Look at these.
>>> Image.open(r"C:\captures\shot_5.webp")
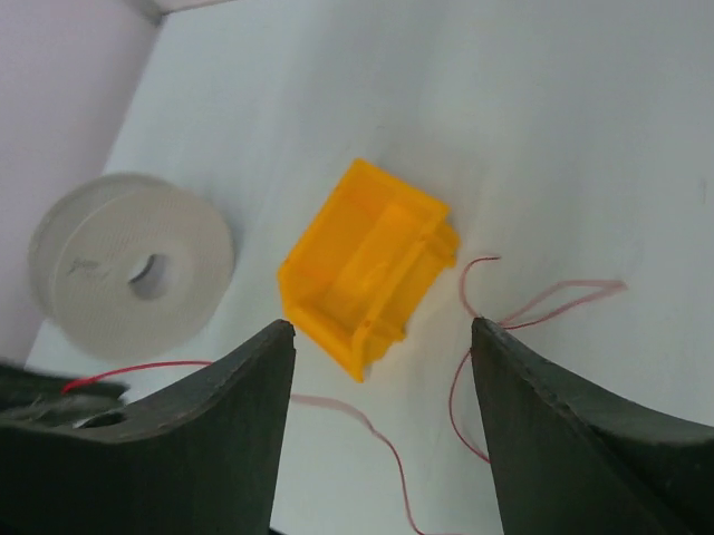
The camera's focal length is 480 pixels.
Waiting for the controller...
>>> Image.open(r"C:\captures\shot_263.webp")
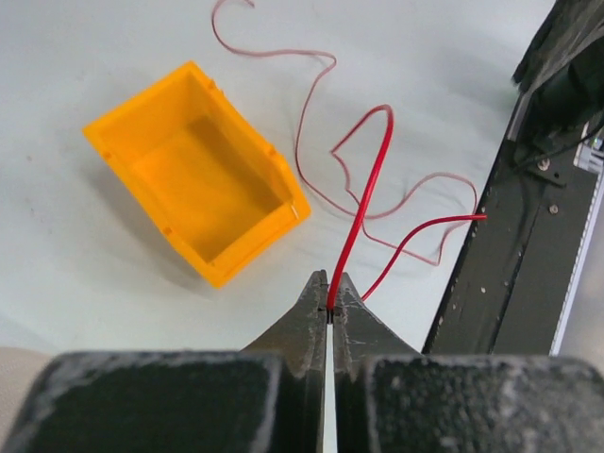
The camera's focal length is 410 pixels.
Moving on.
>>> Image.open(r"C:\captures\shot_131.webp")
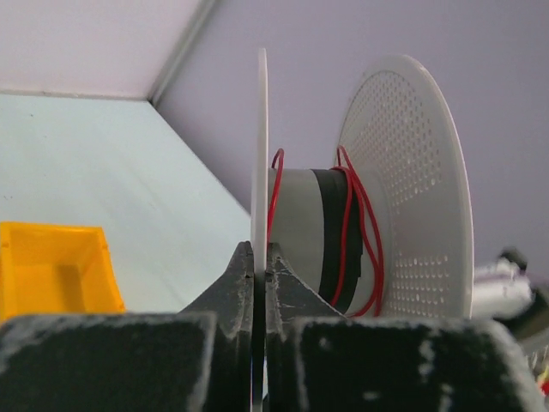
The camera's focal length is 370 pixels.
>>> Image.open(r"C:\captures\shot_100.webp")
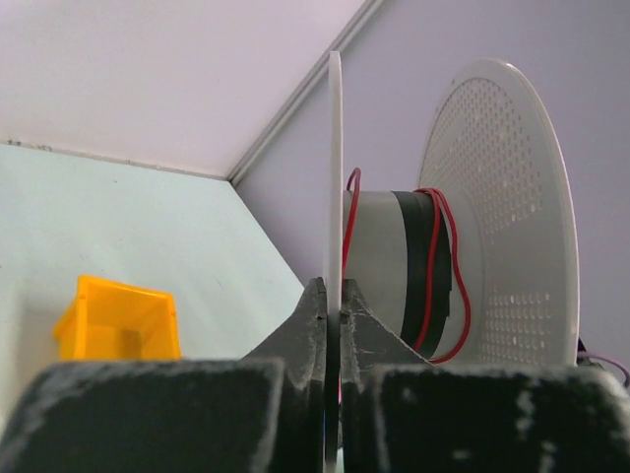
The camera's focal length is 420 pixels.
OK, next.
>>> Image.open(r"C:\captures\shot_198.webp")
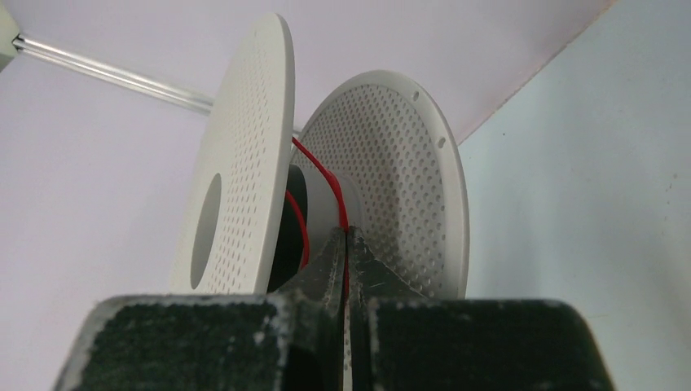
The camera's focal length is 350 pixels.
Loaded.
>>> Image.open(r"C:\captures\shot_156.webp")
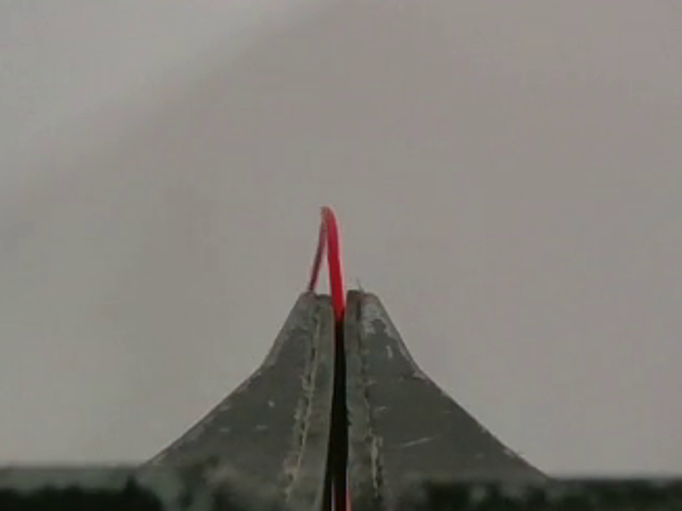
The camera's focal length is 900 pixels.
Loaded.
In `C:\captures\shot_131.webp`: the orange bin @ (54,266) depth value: 49 centimeters
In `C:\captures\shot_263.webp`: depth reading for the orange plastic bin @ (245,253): 39 centimeters
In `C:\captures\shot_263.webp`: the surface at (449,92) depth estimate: 48 centimeters
